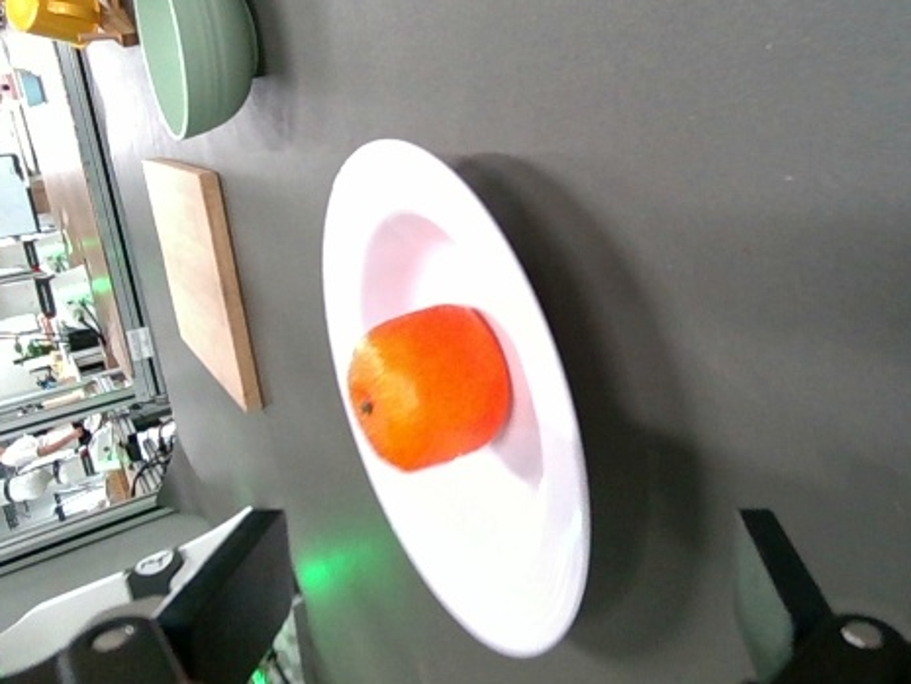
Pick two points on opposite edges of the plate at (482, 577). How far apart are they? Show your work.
Physical size ≈ 20.7 cm
Opposite edges: (365, 145), (547, 647)
Apparent size = √((547 − 365)² + (647 − 145)²) = 534 px
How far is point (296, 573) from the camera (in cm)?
79.9
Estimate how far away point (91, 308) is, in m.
2.319
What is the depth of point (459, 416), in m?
0.301
